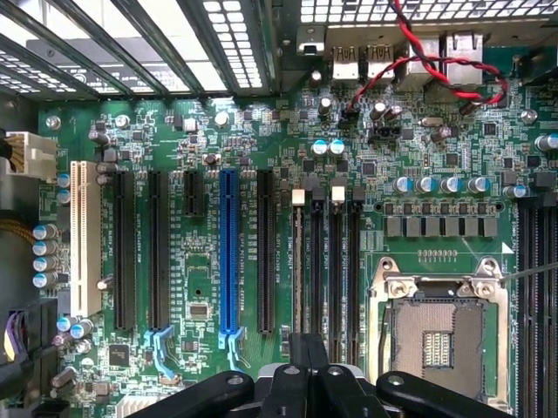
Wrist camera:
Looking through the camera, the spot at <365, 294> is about 7.6 in away.
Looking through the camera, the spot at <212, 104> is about 7.8 in away.
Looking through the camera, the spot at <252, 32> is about 5.0 in away.
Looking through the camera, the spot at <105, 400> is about 7.9 in away.
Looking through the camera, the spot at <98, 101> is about 7.9 in away.
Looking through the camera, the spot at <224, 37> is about 5.1 in away.
